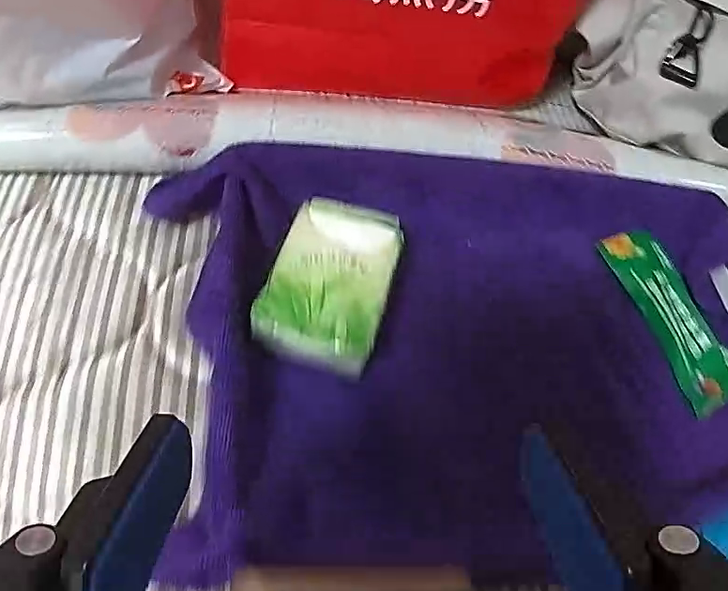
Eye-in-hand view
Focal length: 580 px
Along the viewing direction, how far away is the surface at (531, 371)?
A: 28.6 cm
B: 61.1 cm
A
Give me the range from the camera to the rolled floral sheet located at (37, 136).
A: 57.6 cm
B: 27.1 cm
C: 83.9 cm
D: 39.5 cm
B
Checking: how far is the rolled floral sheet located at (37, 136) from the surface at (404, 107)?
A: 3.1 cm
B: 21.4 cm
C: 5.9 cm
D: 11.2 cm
B
